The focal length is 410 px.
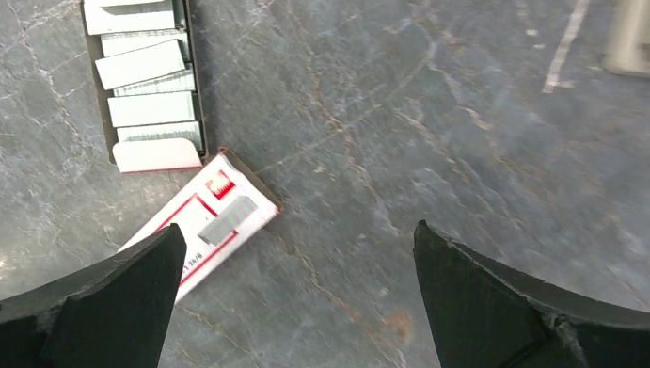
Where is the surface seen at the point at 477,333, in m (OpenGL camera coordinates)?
(0.036, -0.036, -0.098)

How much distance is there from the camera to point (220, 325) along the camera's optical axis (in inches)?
8.14

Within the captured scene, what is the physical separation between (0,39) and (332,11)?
14.4 cm

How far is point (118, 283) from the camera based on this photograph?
93 millimetres

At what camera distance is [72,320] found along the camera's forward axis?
0.243 feet

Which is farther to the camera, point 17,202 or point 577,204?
point 577,204

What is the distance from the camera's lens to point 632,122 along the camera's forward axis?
19.9 centimetres

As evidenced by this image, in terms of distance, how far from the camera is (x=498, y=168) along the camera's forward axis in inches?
7.83

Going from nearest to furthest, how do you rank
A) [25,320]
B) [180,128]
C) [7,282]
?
[25,320], [180,128], [7,282]

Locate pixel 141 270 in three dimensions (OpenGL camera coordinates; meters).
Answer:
(-0.050, -0.023, -0.107)

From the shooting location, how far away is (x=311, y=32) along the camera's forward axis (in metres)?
0.177

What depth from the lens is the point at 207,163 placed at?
186mm

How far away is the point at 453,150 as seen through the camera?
0.195 meters

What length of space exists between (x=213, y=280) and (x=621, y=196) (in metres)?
0.207

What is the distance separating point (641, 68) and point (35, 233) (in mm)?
288

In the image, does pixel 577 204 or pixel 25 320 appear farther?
pixel 577 204

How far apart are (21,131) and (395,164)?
0.566 ft

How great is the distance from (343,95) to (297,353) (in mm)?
135

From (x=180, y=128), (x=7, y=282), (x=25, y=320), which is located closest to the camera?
(x=25, y=320)

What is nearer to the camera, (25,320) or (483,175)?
(25,320)

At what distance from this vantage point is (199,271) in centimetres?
18.1

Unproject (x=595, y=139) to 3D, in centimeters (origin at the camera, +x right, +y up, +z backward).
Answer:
(12.8, 2.1, -19.9)

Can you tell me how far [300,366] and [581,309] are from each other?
17.0 cm
